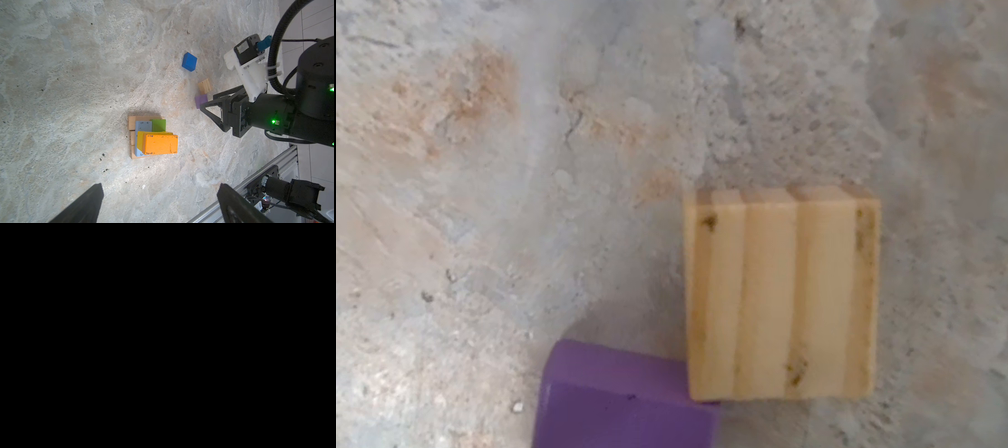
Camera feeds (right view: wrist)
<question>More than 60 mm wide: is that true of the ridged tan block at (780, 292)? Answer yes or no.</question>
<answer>no</answer>
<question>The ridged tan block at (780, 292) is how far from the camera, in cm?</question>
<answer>9.5</answer>
